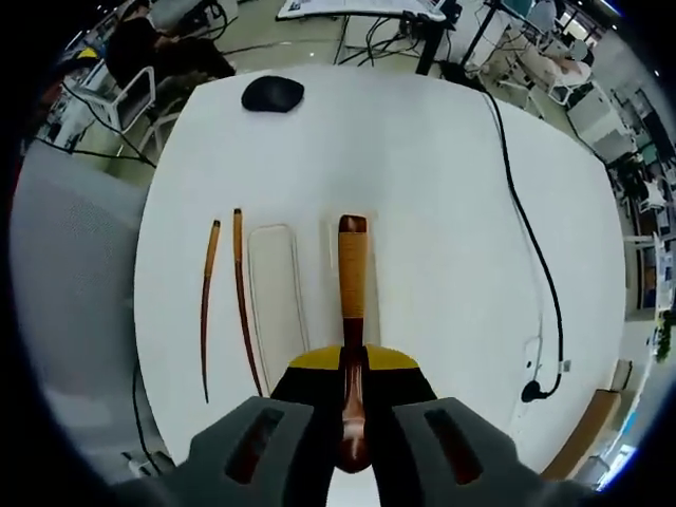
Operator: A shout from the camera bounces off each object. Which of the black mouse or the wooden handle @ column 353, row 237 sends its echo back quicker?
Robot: The wooden handle.
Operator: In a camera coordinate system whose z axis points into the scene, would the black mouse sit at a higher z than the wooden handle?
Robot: Yes.
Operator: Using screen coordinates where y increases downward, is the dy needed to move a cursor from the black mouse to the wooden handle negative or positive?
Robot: Positive.
